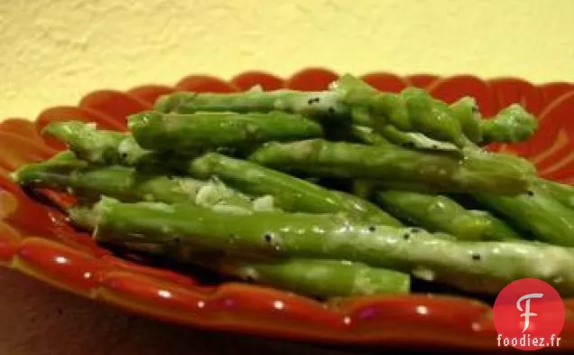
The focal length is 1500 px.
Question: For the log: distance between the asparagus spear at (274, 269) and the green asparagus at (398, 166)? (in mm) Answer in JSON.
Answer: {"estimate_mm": 51}

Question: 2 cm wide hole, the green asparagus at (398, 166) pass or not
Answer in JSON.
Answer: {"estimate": true}

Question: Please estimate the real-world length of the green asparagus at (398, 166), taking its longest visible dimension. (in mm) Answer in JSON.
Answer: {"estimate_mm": 83}

